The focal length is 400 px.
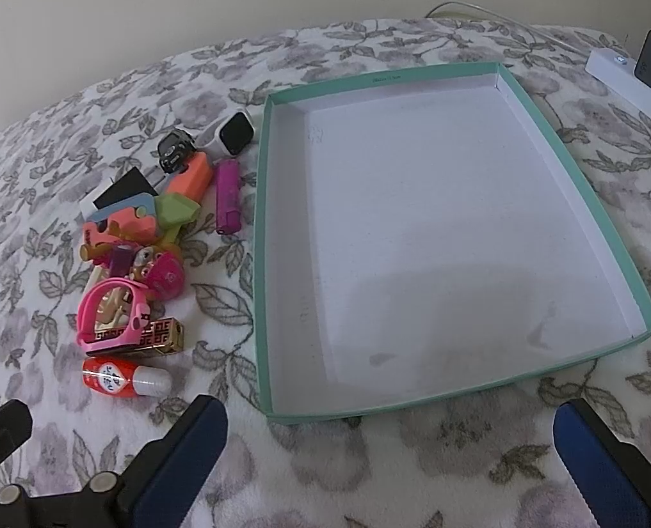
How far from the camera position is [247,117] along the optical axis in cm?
37.2

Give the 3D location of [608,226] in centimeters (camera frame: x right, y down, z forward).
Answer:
(18.2, -2.7, 20.8)

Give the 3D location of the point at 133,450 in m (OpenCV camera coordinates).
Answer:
(-0.132, 0.119, 0.218)

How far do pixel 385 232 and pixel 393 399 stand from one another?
4.50 inches

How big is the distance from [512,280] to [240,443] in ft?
0.636

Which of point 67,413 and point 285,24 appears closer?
point 67,413

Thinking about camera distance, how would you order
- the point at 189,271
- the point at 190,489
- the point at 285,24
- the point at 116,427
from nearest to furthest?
the point at 190,489, the point at 116,427, the point at 189,271, the point at 285,24

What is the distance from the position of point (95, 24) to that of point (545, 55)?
2.344 ft

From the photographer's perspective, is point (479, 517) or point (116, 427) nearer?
point (479, 517)

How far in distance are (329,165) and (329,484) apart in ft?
0.770

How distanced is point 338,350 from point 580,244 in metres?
0.180

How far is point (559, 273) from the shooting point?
0.728 feet

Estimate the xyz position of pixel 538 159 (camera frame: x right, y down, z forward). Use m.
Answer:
(0.170, -0.088, 0.279)

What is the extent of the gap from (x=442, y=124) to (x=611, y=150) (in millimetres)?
160

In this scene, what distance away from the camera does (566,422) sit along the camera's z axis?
0.285 ft

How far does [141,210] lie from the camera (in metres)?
0.284

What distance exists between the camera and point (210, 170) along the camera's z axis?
32.9 centimetres

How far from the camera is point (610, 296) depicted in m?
0.205

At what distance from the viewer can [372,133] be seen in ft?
1.077

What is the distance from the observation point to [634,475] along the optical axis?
5.4cm

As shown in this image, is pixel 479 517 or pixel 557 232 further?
pixel 557 232

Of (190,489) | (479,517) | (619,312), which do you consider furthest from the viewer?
(619,312)

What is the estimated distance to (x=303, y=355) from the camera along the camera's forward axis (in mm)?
231
